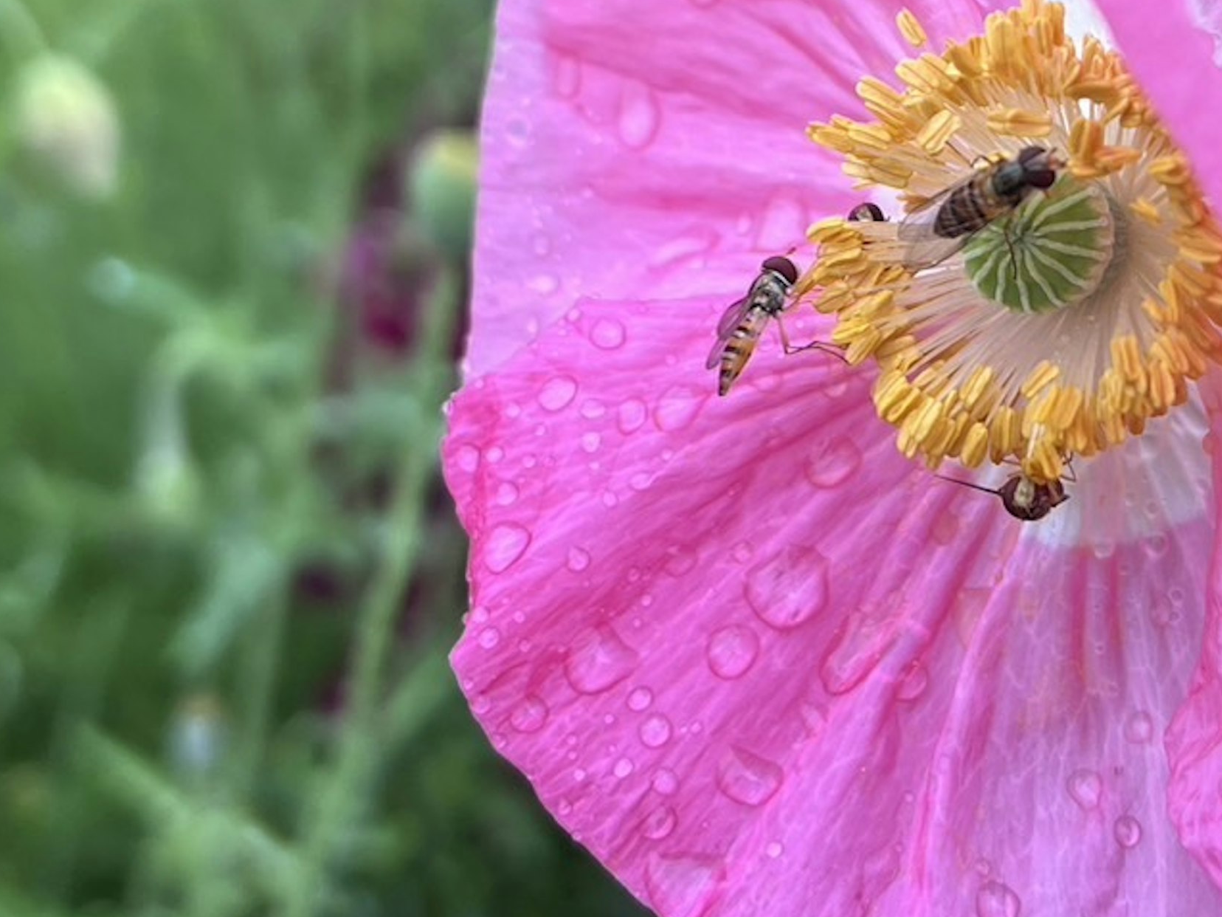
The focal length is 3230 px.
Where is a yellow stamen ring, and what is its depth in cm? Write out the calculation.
Location: (1037, 268)
Edges: (975, 35), (1071, 466)
Span in pixels = √((1071 - 975)² + (466 - 35)²) = 442 px
Physical span ≈ 2.2 cm
Distance from the camera = focal length × physical span / span in pixels = 3230 × 2.2 / 442 = 16.1 cm
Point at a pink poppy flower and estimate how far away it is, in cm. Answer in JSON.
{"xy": [1141, 333], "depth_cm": 15.8}
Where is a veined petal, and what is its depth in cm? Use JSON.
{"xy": [898, 741], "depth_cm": 15.7}
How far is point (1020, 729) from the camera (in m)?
0.157
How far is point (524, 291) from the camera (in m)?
0.168
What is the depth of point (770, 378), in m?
0.161
